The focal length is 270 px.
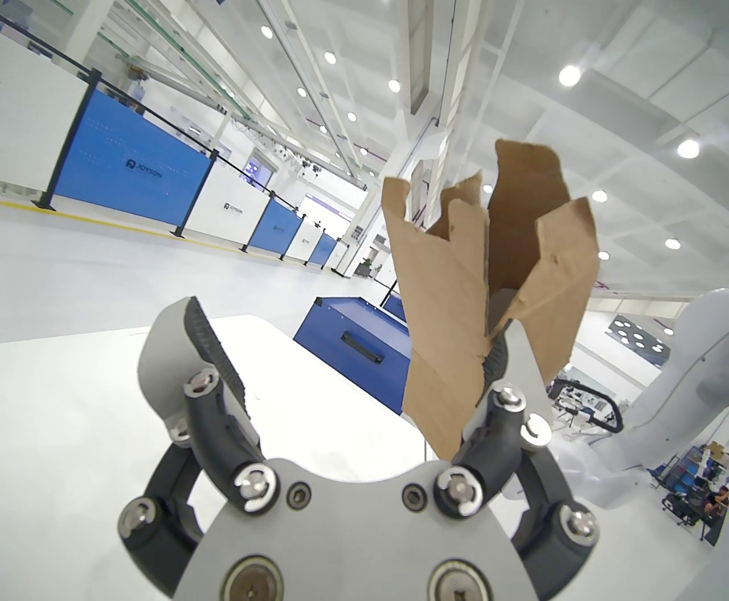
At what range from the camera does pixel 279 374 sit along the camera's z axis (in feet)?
1.90

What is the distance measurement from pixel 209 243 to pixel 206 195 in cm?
69.8

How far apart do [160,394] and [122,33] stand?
6.60 m

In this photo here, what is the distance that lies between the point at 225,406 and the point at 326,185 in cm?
697.0

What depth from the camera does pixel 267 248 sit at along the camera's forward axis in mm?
4846

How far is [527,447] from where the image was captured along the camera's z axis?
0.249 ft

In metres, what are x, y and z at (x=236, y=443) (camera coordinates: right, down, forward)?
(-0.031, 0.036, 0.071)

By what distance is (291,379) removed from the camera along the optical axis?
593 millimetres

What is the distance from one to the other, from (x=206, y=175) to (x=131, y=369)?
3546 mm

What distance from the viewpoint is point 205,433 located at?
0.227ft

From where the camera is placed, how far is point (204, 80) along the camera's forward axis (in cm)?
484.2

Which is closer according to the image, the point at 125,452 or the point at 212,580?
the point at 212,580

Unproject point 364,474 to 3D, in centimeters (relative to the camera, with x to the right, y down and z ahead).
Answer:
(1.6, 28.0, 45.0)

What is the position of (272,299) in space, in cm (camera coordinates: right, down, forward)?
(-96.7, -10.0, 319.5)

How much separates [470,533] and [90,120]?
10.410ft

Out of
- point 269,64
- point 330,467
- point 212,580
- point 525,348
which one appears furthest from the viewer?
point 269,64

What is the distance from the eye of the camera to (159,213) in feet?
9.50

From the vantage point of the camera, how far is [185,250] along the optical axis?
2.99m

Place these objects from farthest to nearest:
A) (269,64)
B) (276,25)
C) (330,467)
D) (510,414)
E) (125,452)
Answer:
(269,64)
(276,25)
(330,467)
(125,452)
(510,414)

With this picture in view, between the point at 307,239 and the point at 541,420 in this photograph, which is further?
the point at 307,239

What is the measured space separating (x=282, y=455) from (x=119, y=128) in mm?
3088

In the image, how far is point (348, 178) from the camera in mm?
6368

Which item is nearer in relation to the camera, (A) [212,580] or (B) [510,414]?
(A) [212,580]
